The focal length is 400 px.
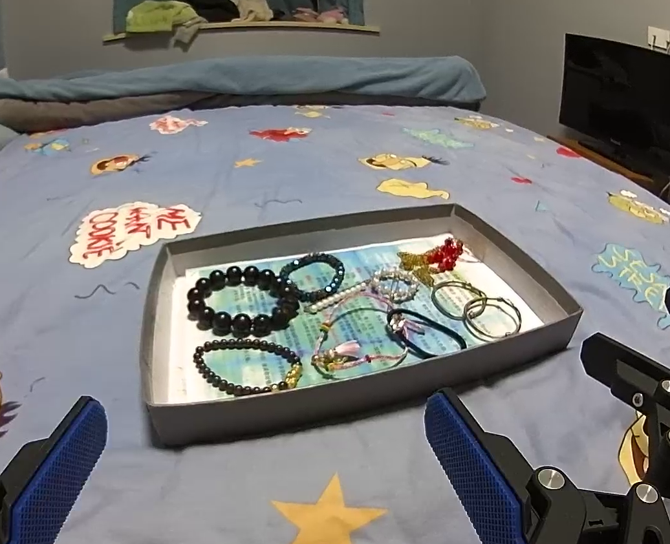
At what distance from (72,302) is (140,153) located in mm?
485

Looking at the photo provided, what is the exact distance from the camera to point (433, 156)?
69.8 cm

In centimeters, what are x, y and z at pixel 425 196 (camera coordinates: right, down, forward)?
(12.0, -9.8, 51.1)

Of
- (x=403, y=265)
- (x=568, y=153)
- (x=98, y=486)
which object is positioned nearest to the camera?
(x=98, y=486)

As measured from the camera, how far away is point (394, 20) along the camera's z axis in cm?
213.1

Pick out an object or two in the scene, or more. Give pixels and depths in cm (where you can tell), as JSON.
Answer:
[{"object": "folded blanket", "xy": [235, 83], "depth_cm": 108.4}, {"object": "large black bead bracelet", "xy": [243, 300]}, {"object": "teal bracelet", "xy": [320, 274]}, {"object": "shallow grey tray", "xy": [331, 405], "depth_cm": 20.4}, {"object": "bed", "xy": [8, 351], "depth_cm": 22.6}, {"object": "small dark bead bracelet", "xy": [245, 366]}]

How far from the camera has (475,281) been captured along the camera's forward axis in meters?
0.339

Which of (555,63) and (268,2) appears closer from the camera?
(555,63)

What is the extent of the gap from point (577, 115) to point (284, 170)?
1.565 m

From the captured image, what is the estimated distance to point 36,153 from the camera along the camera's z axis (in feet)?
2.212

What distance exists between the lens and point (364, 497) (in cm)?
17.2

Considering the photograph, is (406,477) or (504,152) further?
(504,152)

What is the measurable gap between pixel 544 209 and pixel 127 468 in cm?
56.6

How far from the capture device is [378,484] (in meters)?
0.178

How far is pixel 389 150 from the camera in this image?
0.714 meters

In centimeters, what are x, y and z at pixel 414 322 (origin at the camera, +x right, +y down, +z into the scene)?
(5.9, 3.7, 29.1)

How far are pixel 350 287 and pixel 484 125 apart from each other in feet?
3.005

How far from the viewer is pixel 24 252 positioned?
0.346 metres
